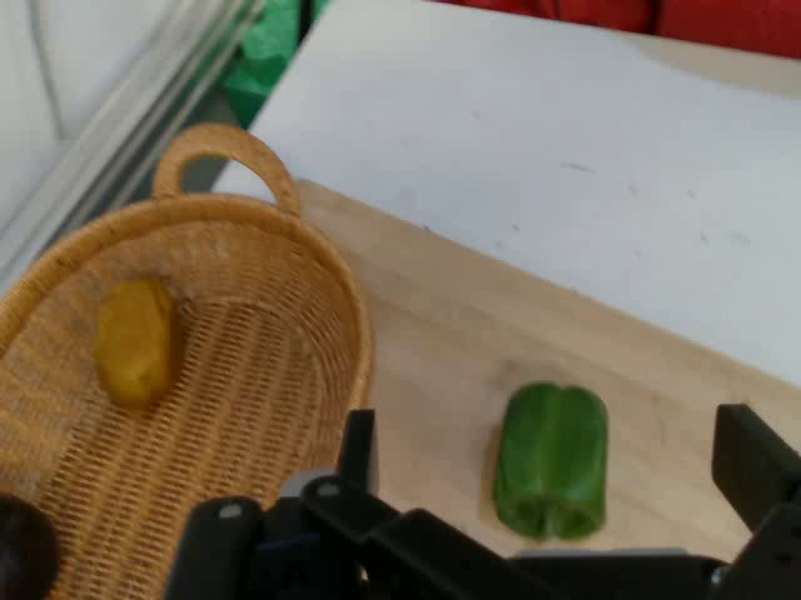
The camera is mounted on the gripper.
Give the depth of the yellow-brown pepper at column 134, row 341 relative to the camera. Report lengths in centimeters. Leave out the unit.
49.2
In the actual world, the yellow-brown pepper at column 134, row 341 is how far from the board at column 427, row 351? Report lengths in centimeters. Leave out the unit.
19.5
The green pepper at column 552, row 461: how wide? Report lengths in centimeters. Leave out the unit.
5.9
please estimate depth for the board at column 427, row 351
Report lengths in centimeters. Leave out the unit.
53.0
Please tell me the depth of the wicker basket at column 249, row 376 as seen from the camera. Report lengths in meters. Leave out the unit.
0.533
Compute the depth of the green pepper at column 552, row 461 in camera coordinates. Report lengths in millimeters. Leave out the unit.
416
